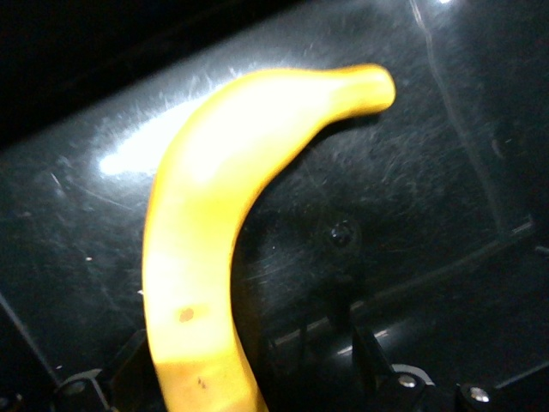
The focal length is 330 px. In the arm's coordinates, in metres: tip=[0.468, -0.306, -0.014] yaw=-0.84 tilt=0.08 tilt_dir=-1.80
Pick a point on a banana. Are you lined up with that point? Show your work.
Banana: at (249, 130)
Where the gripper would land: (256, 335)
Error right in the image: about 0.001 m
Error up in the image: about 0.096 m
Image right, in the arm's axes = (cos(yaw), sin(yaw)) = (cos(-0.84), sin(-0.84)) = (0.667, -0.745)
Image up, in the arm's axes = (-sin(yaw), cos(yaw)) = (0.745, 0.667)
Move = error right * image right + error up * image up = 0.001 * (0.667, -0.745) + 0.096 * (0.745, 0.667) = (0.072, 0.063) m
Target = tip + move = (0.468, -0.306) + (0.072, 0.063) = (0.540, -0.243) m
Distance to move = sqrt(0.072^2 + 0.063^2) = 0.096 m
Lined up (within 0.02 m)? 0.096 >= 0.02, so no
